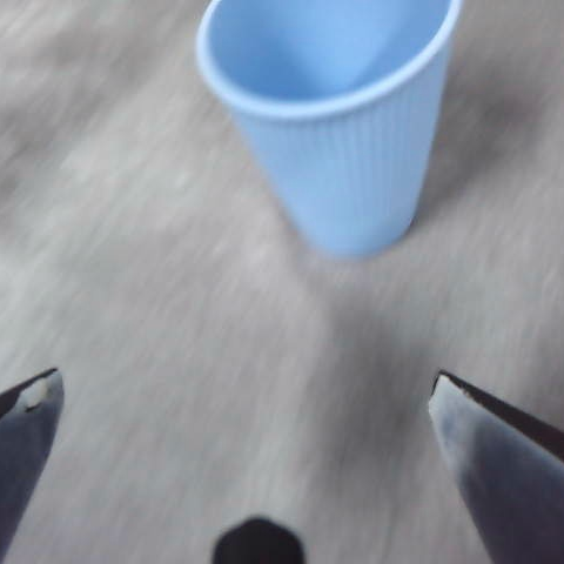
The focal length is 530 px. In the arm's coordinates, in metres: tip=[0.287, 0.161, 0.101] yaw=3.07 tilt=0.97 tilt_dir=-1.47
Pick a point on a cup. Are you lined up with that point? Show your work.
Cup: pixel (335, 131)
Spot straight below the gripper: (301, 470)
Gap right in the picture ~ 0.028 m
Gap up in the picture ~ 0.070 m
Picture right, in the arm's axes = (cos(yaw), sin(yaw)) = (cos(3.07), sin(3.07)) = (-0.997, 0.072)
Picture up, in the arm's axes = (-sin(yaw), cos(yaw)) = (-0.072, -0.997)
Move = gap right * picture right + gap up * picture up = 0.028 * (-0.997, 0.072) + 0.070 * (-0.072, -0.997) = (-0.033, -0.068) m
Goal = tip + move = (0.287, 0.161) + (-0.033, -0.068) = (0.254, 0.093) m
Distance to move = sqrt((-0.033)**2 + (-0.068)**2) = 0.076 m
Lined up (within 0.02 m)? 0.076 >= 0.02, so no
